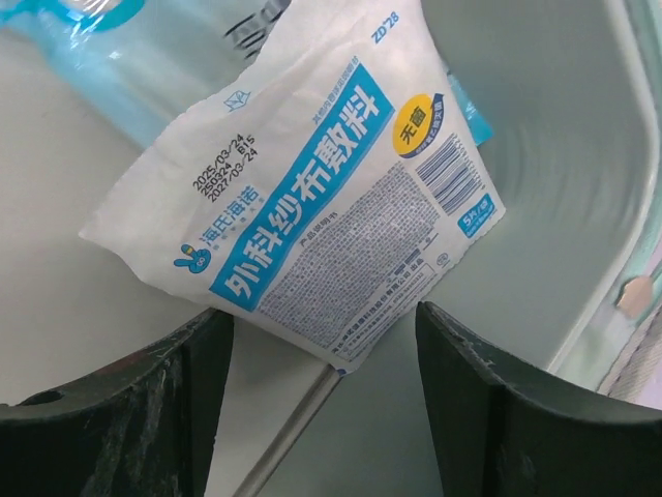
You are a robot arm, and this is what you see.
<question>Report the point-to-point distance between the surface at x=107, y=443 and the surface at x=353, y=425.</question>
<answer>11.9 centimeters.</answer>
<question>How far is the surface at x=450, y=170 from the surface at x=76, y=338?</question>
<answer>12.3 centimeters.</answer>
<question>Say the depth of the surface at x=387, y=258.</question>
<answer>14.2 centimeters.</answer>
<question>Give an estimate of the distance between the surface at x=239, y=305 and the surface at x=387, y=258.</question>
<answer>4.8 centimeters.</answer>
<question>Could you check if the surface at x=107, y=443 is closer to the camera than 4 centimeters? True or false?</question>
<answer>False.</answer>
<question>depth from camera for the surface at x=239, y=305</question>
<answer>12.5 centimeters.</answer>
